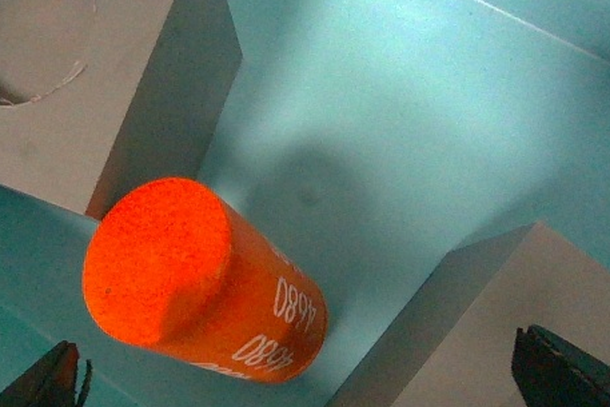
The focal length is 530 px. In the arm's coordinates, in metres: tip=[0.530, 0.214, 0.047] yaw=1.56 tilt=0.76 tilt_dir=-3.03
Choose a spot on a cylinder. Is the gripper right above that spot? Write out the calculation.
Cylinder: at (199, 287)
Where the gripper would land: (280, 346)
Offset right in the picture ≈ -0.015 m
Offset up in the picture ≈ 0.012 m
Picture right, in the arm's axes = (cos(yaw), sin(yaw)) = (cos(1.56), sin(1.56)) = (0.011, 1.000)
Picture up, in the arm's axes = (-sin(yaw), cos(yaw)) = (-1.000, 0.011)
Move = offset right × picture right + offset up × picture up = -0.015 × (0.011, 1.000) + 0.012 × (-1.000, 0.011) = (-0.012, -0.015) m
Target = tip + move = (0.530, 0.214) + (-0.012, -0.015) = (0.518, 0.199) m
Length of the move = √((-0.012)² + (-0.015)²) = 0.019 m
Lined up (within 0.02 m)? 0.019 < 0.02, so yes
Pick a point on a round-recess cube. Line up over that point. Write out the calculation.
Round-recess cube: at (47, 48)
Where the gripper would land: (280, 346)
Offset right in the picture ≈ -0.071 m
Offset up in the picture ≈ 0.089 m
Picture right, in the arm's axes = (cos(yaw), sin(yaw)) = (cos(1.56), sin(1.56)) = (0.011, 1.000)
Picture up, in the arm's axes = (-sin(yaw), cos(yaw)) = (-1.000, 0.011)
Move = offset right × picture right + offset up × picture up = -0.071 × (0.011, 1.000) + 0.089 × (-1.000, 0.011) = (-0.090, -0.070) m
Target = tip + move = (0.530, 0.214) + (-0.090, -0.070) = (0.440, 0.144) m
Length of the move = √((-0.090)² + (-0.070)²) = 0.114 m
Lined up before the move (within 0.02 m)? 0.114 ≥ 0.02, so no
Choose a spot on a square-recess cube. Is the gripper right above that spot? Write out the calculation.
Square-recess cube: at (473, 382)
Where the gripper would land: (280, 346)
Offset right in the picture ≈ 0.047 m
Offset up in the picture ≈ -0.007 m
Picture right, in the arm's axes = (cos(yaw), sin(yaw)) = (cos(1.56), sin(1.56)) = (0.011, 1.000)
Picture up, in the arm's axes = (-sin(yaw), cos(yaw)) = (-1.000, 0.011)
Move = offset right × picture right + offset up × picture up = 0.047 × (0.011, 1.000) + (-0.007) × (-1.000, 0.011) = (0.008, 0.047) m
Target = tip + move = (0.530, 0.214) + (0.008, 0.047) = (0.538, 0.261) m
Length of the move = √(0.008² + 0.047²) = 0.048 m
Lined up (within 0.02 m)? 0.048 ≥ 0.02, so no
